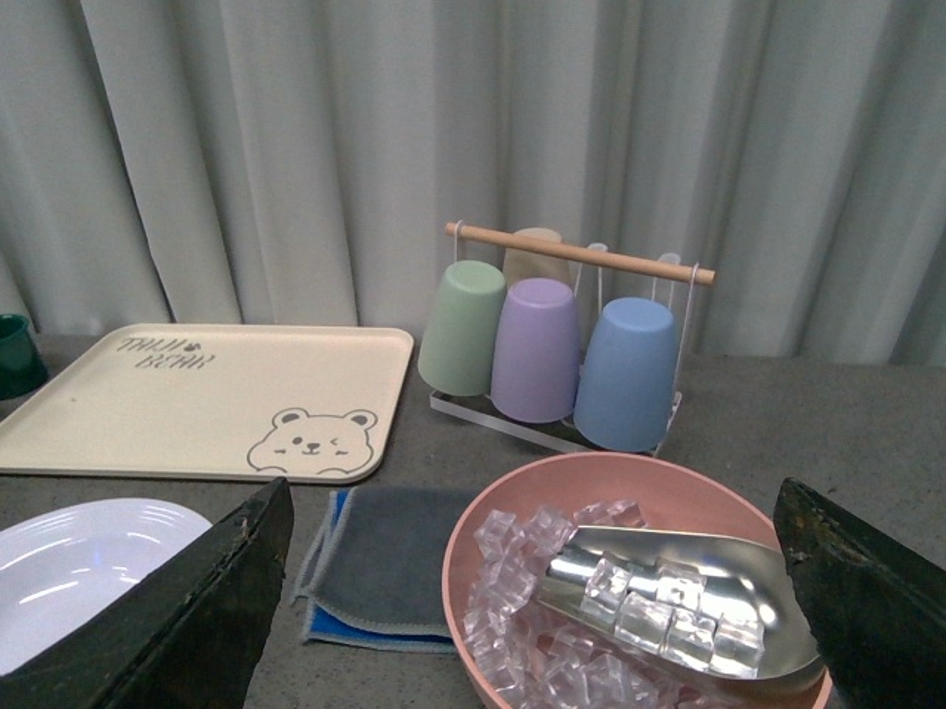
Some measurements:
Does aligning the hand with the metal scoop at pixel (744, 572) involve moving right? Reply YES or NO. YES.
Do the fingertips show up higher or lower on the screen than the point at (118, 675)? Higher.
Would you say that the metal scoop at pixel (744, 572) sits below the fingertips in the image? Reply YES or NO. YES.
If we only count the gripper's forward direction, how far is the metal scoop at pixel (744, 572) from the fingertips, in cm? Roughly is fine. Roughly 14 cm.
